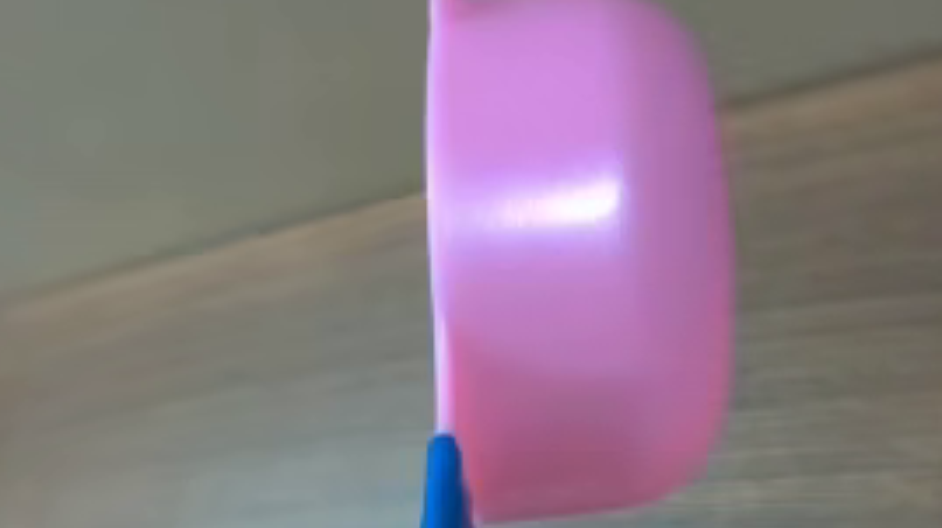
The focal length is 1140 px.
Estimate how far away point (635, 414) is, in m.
0.13
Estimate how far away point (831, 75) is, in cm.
44.1
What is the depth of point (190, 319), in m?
0.62
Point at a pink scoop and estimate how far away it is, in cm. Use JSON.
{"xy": [579, 211], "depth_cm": 12.7}
